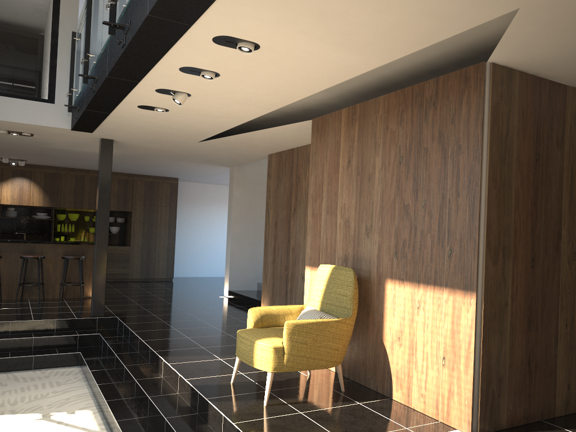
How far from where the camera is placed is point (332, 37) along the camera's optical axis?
10.8ft

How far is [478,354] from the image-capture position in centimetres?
360

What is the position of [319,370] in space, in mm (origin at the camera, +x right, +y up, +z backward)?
(317, -1505, -5069)

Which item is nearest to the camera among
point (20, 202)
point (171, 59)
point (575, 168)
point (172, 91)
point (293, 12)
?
point (293, 12)

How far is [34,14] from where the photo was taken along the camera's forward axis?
82.0 feet

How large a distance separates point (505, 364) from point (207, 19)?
3203 mm

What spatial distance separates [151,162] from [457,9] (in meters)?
8.32

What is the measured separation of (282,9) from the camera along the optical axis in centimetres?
292

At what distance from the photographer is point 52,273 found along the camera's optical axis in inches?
356

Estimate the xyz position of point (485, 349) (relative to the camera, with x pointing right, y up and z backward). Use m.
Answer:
(1.43, -0.92, -3.60)

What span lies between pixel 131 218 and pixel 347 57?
32.9ft

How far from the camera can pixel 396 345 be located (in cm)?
427

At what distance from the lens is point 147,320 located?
734 centimetres

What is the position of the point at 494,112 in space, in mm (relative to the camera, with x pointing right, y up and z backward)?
(1503, 806, -3636)

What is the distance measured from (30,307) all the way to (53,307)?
1.07ft

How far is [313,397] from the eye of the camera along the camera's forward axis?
4243mm

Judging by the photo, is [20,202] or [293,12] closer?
[293,12]

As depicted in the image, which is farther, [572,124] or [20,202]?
[20,202]

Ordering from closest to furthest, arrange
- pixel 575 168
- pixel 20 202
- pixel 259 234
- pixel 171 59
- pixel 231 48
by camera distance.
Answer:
pixel 231 48 < pixel 171 59 < pixel 575 168 < pixel 259 234 < pixel 20 202

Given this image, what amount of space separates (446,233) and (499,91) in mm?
1114

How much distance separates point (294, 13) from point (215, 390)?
3084mm

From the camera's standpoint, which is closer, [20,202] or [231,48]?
[231,48]

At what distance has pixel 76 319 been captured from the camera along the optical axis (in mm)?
7267
